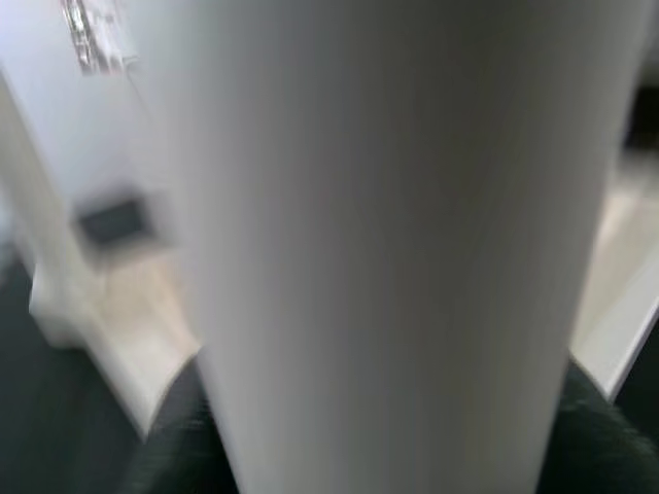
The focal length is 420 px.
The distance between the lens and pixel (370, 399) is 5.7 cm.
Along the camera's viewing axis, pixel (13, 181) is 27.1 cm out.
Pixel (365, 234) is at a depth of 4.8 cm.
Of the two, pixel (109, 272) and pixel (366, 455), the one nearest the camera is pixel (366, 455).
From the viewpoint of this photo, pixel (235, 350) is 6.2 cm away.
